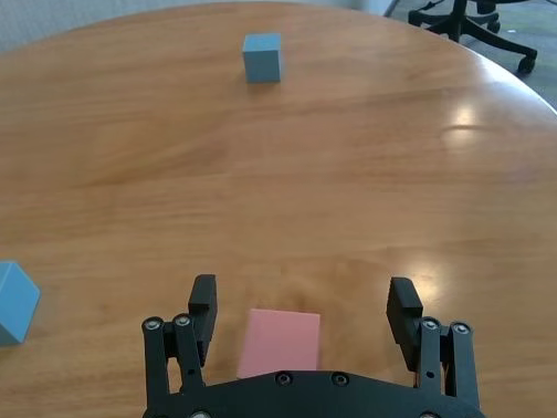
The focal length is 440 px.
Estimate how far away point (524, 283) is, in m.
0.216
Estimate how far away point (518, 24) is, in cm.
197.9
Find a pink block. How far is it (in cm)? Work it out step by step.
Pixel: (282, 341)
Opposite edges: (244, 343), (318, 345)
Apparent span = sqrt((318 - 244)**2 + (345 - 343)**2) = 74 px
Actual span ~ 2.9 cm
Depth = focal length * actual span / apparent span = 440 * 2.9 / 74 = 17.2 cm
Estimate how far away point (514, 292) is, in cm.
21.3
